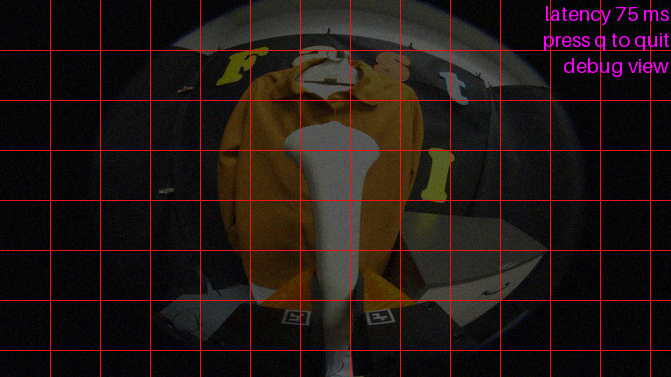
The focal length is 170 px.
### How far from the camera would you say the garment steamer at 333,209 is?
119mm

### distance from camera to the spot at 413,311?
62mm

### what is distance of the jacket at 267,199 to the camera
322mm

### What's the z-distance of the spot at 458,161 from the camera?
740mm

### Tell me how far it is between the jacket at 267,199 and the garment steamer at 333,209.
247mm

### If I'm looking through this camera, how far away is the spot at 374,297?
89mm

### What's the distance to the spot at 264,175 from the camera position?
312mm

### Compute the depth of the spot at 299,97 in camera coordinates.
279mm

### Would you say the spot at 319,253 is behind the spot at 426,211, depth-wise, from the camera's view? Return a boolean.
false

